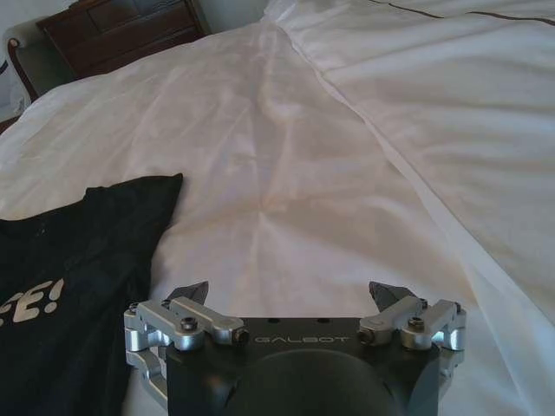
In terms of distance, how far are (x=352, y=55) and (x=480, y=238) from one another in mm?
390

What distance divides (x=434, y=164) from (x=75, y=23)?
10.261ft

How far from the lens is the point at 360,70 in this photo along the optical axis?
490 millimetres

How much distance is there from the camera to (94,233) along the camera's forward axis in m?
0.49

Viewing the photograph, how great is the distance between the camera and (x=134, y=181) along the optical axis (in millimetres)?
558

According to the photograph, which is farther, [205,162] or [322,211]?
[205,162]

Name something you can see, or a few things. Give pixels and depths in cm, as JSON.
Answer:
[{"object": "black T-shirt", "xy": [79, 243], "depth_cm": 47.9}]

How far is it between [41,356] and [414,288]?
34.7 centimetres

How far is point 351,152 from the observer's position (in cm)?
43.6

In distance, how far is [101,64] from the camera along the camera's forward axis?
274.7 cm

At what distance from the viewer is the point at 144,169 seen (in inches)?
23.18

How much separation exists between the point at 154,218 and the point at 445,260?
1.148 feet

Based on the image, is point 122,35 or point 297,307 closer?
point 297,307

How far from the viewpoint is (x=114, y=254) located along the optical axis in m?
0.41

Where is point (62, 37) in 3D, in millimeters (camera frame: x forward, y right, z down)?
(2607, -1644, -1346)

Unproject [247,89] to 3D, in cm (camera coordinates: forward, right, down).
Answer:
(70.6, -5.4, -25.3)

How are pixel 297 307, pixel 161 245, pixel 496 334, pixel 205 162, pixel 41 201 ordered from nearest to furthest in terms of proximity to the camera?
pixel 496 334
pixel 297 307
pixel 161 245
pixel 205 162
pixel 41 201

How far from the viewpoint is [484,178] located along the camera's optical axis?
0.26 meters
